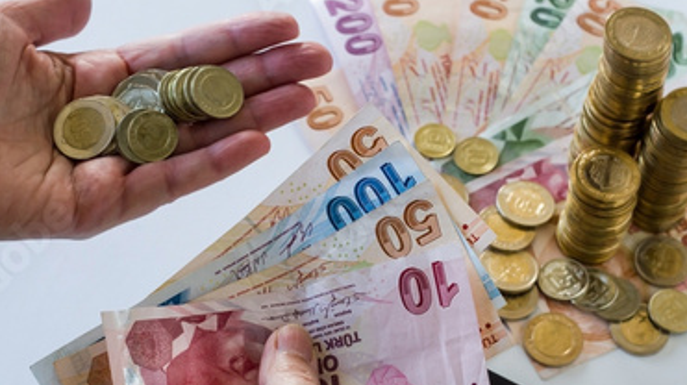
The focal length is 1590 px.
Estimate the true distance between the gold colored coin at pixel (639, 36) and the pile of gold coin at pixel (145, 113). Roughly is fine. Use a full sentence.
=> The gold colored coin at pixel (639, 36) and the pile of gold coin at pixel (145, 113) sit about 188 mm from each other.
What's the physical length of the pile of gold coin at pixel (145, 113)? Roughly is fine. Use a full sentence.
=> Based on the photo, the length of the pile of gold coin at pixel (145, 113) is estimated at 73 mm.
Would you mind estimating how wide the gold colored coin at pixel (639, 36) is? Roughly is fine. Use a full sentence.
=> Measured across, the gold colored coin at pixel (639, 36) comes to 26 mm.
